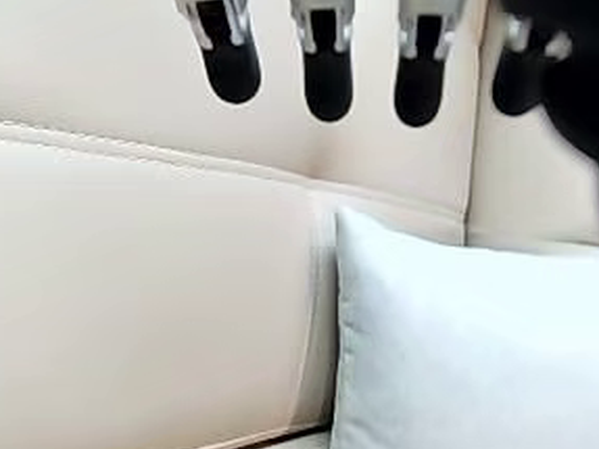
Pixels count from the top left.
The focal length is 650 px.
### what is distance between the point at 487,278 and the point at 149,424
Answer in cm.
28.0cm

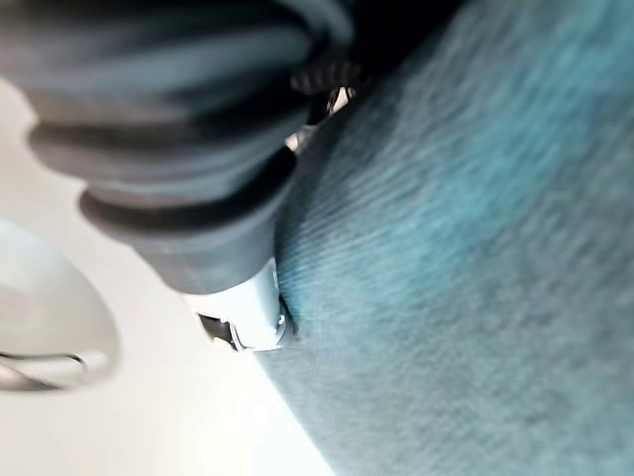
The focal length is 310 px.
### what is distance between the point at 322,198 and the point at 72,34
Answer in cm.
5.2cm

